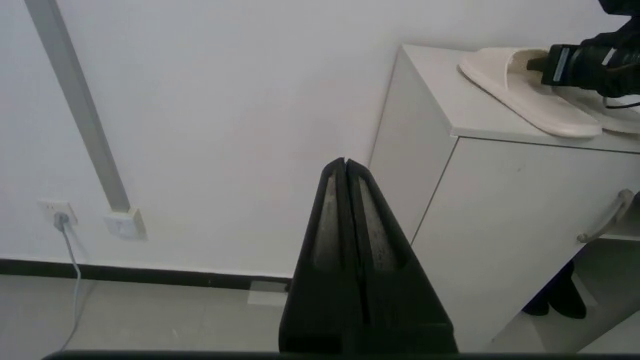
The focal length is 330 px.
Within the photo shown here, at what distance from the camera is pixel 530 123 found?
0.923 ft

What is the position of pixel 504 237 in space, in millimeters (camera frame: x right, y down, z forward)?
(198, 58, 345)

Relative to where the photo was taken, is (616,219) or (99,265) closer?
(616,219)

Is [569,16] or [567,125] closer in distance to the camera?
[567,125]

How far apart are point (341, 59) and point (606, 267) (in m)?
0.573

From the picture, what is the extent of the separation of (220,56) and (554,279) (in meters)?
0.667

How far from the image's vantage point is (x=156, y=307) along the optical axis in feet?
2.509

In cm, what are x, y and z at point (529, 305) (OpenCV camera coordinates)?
(34.6, 20.0, 52.8)

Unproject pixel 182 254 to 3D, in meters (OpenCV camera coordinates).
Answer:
(-0.307, 0.161, 0.736)

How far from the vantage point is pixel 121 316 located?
744mm

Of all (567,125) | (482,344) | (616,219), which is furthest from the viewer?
(482,344)

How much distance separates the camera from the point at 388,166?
1.506 feet

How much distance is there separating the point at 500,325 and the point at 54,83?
2.516ft

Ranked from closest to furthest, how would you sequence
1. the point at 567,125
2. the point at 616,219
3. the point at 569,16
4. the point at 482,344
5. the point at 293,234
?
the point at 567,125 < the point at 616,219 < the point at 569,16 < the point at 482,344 < the point at 293,234

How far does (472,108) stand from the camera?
0.292 m

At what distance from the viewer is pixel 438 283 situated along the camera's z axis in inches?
15.64

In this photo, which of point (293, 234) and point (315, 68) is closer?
point (315, 68)

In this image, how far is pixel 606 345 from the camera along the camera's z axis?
0.539m

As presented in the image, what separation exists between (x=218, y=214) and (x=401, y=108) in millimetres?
421

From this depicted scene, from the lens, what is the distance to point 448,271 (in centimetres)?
37.9

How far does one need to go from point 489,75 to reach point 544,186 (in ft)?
0.404

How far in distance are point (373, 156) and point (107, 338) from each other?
27.37 inches

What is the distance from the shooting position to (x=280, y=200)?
0.631 meters
